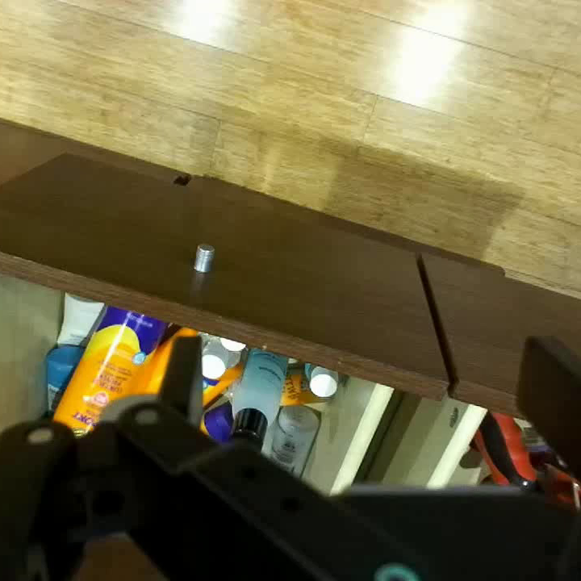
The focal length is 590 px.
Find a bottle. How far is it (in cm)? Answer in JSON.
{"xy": [257, 394], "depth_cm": 47.9}
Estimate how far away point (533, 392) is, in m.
0.153
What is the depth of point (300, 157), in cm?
122.8
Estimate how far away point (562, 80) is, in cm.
109.9
